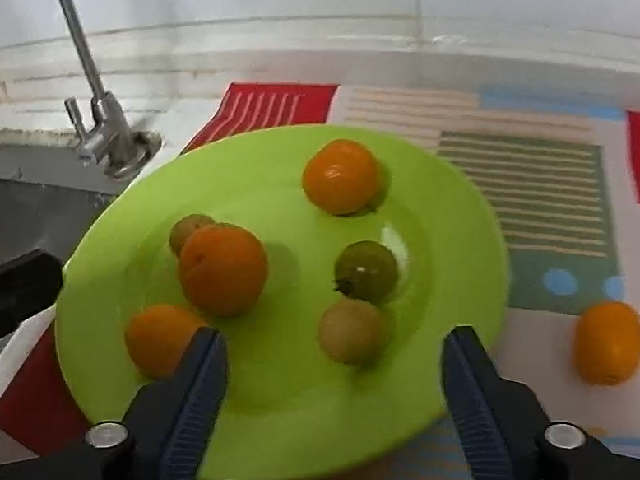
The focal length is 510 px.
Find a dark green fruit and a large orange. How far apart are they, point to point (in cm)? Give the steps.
Dark green fruit: pixel (365, 267), depth ≈ 21.5 cm
Large orange: pixel (224, 260), depth ≈ 21.4 cm
Difference across the image ≈ 6.1 cm
Depth difference = 21.5 - 21.4 = 0.1 cm
Distance = √(difference across the image² + depth difference²) = √(6.1² + 0.1²) = 6.1 cm
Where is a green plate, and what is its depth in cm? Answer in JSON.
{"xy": [296, 412], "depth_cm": 18.2}
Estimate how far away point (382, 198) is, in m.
0.272
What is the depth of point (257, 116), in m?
0.354
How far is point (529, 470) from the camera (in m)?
0.070
